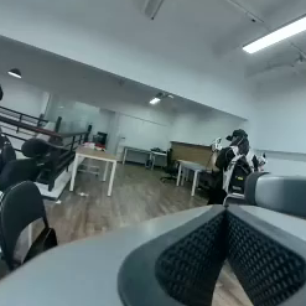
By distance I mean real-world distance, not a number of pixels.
> The spot at pixel x=294, y=104 to the spot at pixel x=290, y=93, how far? No need to be exact.
1 ft.
> The spot at pixel x=294, y=104 — depth?
[1] 9 ft
[2] 6 ft
[1]
> Range to the spot at pixel x=290, y=93?
[1] 9 ft
[2] 6 ft
[1]
> At what distance from the camera does the spot at pixel x=294, y=25 appear?
[1] 2 ft
[2] 4 ft
[3] 1 ft
[4] 8 ft
[2]
> Which has more distance from the camera: the spot at pixel x=267, y=100 or the spot at pixel x=259, y=13?
[1] the spot at pixel x=267, y=100
[2] the spot at pixel x=259, y=13
[1]
> How far is it from the spot at pixel x=294, y=25 over to the spot at pixel x=175, y=114?
[1] 9 ft
[2] 19 ft
[2]
